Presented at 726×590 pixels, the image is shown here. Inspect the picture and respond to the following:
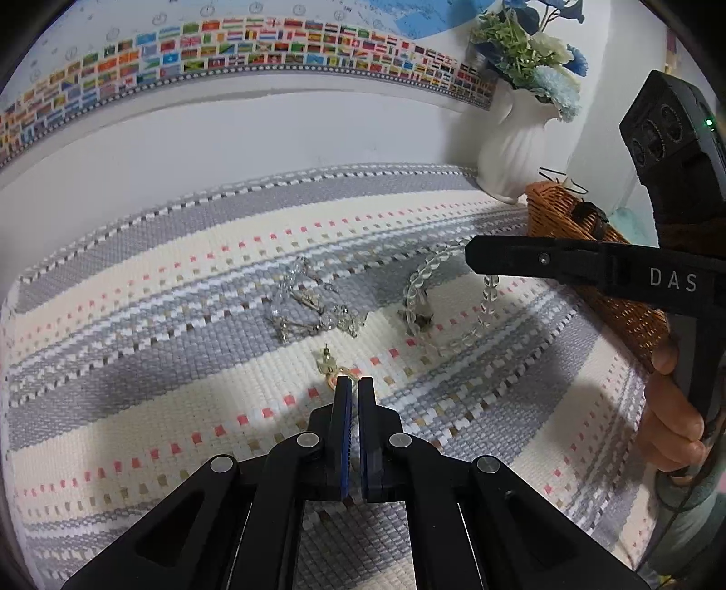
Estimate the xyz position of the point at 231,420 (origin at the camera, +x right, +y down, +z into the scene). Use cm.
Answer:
(-6.1, 5.3, 11.7)

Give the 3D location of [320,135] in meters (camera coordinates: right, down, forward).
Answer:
(-0.039, -0.184, 0.252)

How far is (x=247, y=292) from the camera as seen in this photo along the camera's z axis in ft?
0.555

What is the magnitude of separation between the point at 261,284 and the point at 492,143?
0.361m

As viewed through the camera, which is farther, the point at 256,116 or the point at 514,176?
the point at 514,176

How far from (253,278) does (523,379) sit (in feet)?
0.628

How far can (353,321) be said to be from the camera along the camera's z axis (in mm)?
168

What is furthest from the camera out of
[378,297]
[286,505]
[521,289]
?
[521,289]

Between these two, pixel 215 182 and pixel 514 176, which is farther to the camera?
pixel 514 176

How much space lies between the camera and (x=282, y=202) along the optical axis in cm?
23.1

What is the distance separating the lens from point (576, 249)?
8.1cm

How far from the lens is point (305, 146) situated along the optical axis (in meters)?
0.253

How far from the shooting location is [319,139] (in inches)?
10.06

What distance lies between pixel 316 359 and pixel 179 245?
14.3 centimetres

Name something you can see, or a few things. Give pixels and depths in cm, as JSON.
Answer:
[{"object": "wicker basket", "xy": [558, 213], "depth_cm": 19.7}, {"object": "small gold earring", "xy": [328, 363], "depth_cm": 14.7}, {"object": "striped woven cloth", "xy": [136, 363], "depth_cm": 12.3}]

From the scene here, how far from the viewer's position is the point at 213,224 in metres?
0.198

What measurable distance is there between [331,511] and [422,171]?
0.370 m

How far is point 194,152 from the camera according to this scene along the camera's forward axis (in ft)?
0.631
